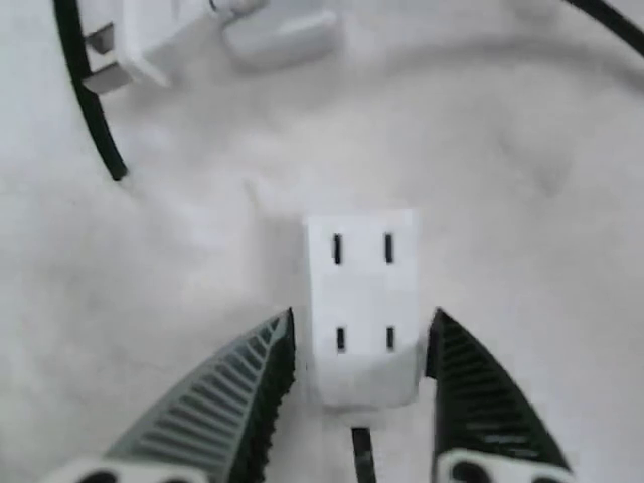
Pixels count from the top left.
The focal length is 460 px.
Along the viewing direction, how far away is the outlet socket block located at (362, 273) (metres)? 0.115 m
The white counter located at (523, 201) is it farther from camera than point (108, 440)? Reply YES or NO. NO
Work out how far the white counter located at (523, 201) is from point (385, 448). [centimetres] 8.3 cm
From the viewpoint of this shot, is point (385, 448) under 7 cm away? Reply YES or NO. NO
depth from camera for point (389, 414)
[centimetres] 13.7 cm
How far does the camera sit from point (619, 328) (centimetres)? 12.4 cm
